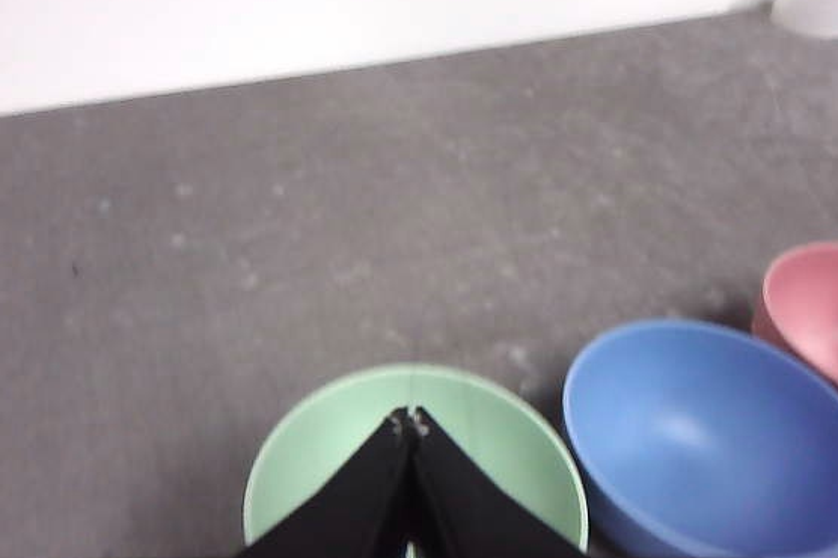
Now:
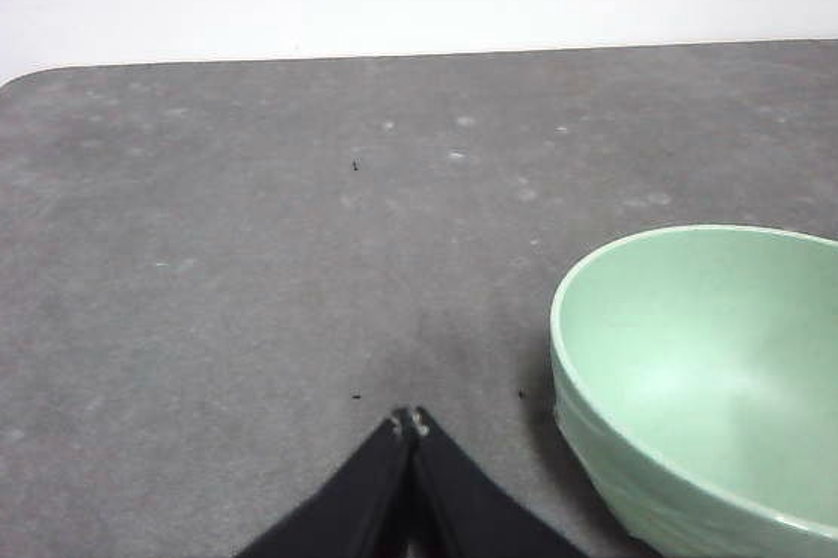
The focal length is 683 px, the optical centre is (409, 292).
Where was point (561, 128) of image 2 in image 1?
[277, 190]
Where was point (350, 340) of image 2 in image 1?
[93, 496]
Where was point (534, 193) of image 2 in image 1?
[256, 280]
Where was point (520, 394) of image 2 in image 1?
hidden
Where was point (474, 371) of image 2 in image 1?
[210, 503]
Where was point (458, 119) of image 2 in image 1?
[177, 189]
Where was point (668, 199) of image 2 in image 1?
[369, 268]
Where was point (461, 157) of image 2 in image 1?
[183, 241]
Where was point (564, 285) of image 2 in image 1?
[254, 471]
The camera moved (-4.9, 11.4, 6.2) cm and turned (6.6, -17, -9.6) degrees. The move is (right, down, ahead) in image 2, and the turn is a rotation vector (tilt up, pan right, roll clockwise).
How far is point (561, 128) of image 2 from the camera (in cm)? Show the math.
Match in image 1: (277, 190)
Lens distortion: small
Corrected for the turn = (277, 190) rotated by (-6.6, 17, 9.6) degrees = (493, 267)
Shift in y = 267 - 128 = 139 px
Pixels from centre = 267 - 292 = -25 px
Depth = (focal length × move down - pixels from centre × move ahead) / shift = (683 × 11.4 - (-25) × 6.2) / 139 = (7786.2 - (-155)) / 139 = 7941.2 / 139 = 57.1 cm
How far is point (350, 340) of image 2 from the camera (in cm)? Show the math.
Match in image 1: (93, 496)
Lens distortion: small
Corrected for the turn = (93, 496) rotated by (-6.6, 17, 9.6) degrees = (274, 525)
Shift in y = 525 - 340 = 185 px
Pixels from centre = 525 - 292 = 233 px
Depth = (focal length × move down - pixels from centre × move ahead) / shift = (683 × 11.4 - 233 × 6.2) / 185 = (7786.2 - 1444.6) / 185 = 6341.6 / 185 = 34.3 cm
